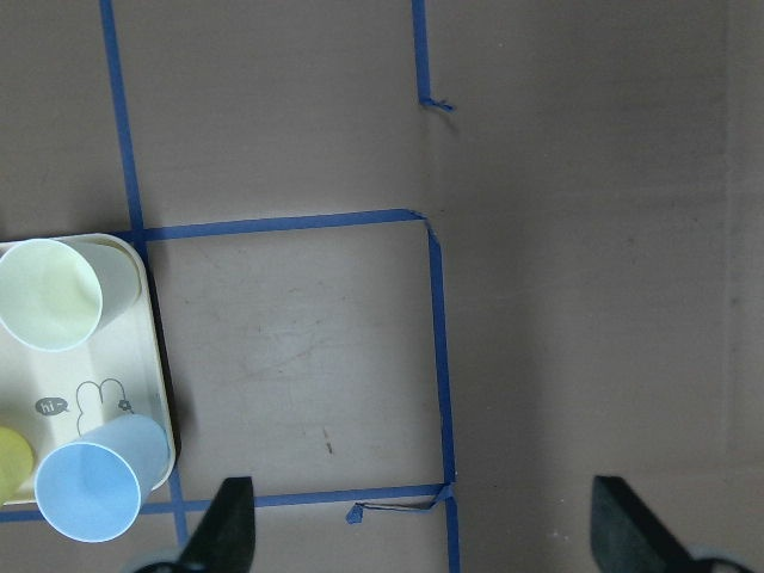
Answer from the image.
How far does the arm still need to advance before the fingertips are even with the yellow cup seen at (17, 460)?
26.0 centimeters
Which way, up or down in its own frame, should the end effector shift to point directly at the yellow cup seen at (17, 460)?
down
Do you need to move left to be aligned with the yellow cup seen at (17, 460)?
yep
